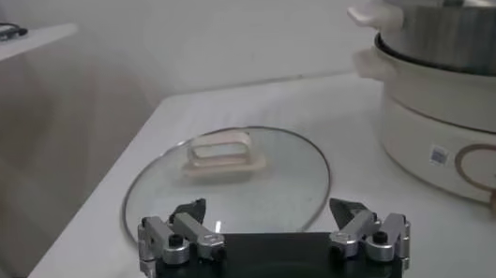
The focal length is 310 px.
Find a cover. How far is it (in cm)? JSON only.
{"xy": [231, 182], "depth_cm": 42.8}
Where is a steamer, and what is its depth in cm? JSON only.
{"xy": [464, 79], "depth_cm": 27.0}
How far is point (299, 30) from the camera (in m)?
0.676
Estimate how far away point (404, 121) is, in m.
0.354
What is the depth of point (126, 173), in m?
0.491
